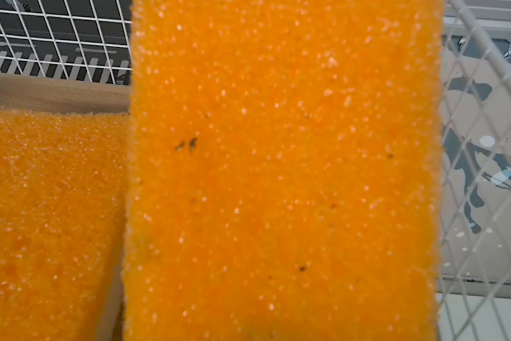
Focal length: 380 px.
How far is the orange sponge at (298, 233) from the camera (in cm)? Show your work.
Real size ≈ 6.3 cm
Edges: (128, 229), (436, 237)
Size in the image = √((436 − 128)² + (237 − 229)²) = 308 px
Depth = focal length × real size / size in the image = 380 × 6.3 / 308 = 7.8 cm
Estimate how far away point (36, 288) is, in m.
0.10
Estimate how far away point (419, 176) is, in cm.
7.7
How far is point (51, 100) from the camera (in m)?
0.20
